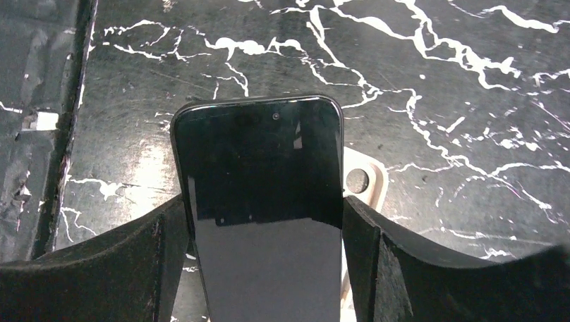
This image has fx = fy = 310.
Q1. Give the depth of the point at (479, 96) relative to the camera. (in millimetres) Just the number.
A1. 218

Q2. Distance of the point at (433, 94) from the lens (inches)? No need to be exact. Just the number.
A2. 8

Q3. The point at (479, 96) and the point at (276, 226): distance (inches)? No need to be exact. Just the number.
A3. 7

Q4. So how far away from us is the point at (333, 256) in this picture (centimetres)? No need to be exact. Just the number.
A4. 15

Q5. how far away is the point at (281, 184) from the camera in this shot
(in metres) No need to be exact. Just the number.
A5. 0.14

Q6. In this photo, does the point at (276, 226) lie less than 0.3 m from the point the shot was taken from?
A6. Yes.

